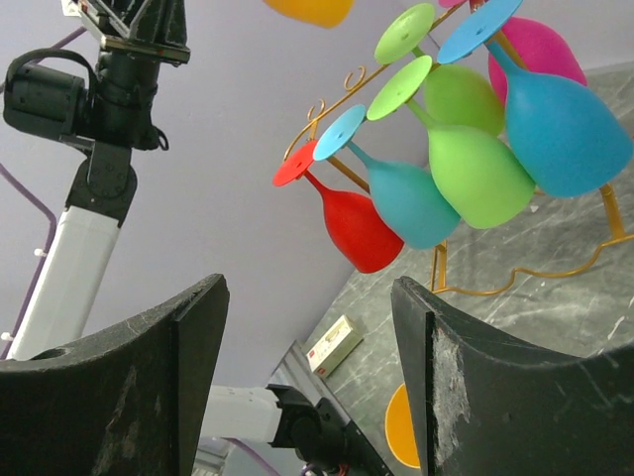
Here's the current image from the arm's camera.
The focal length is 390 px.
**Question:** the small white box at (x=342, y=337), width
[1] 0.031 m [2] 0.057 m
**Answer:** 2

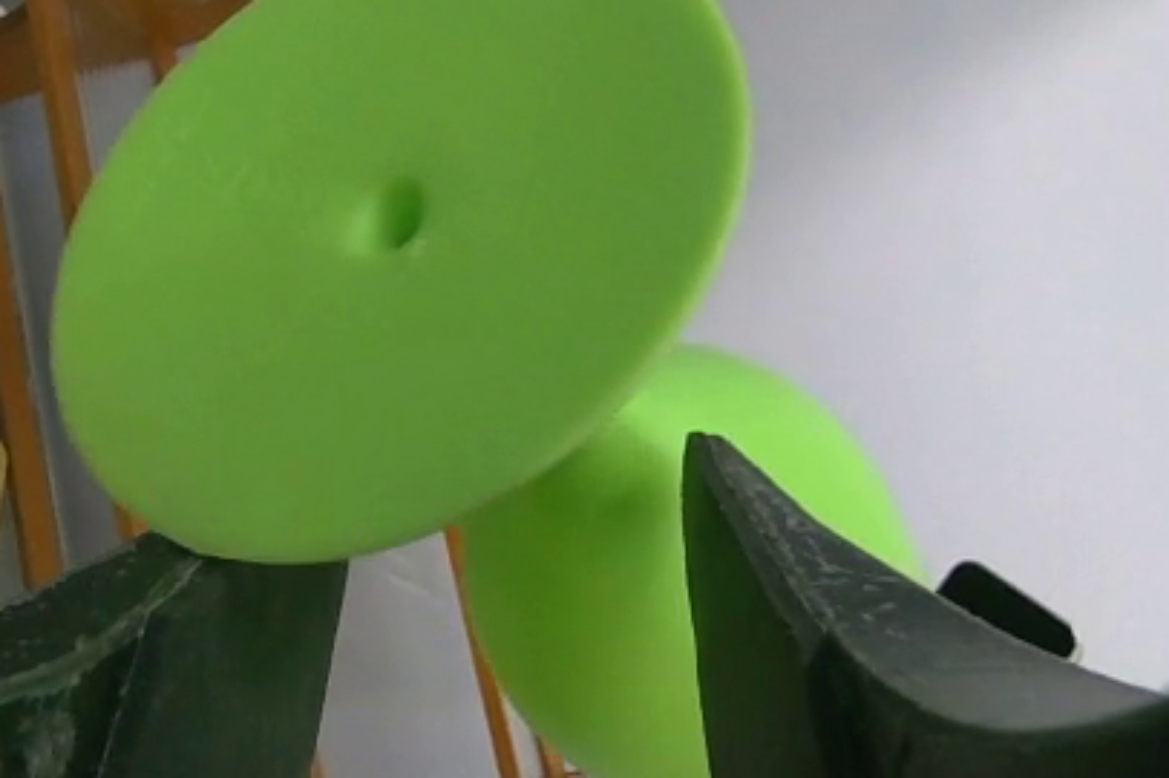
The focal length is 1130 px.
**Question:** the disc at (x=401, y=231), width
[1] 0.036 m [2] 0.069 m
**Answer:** 2

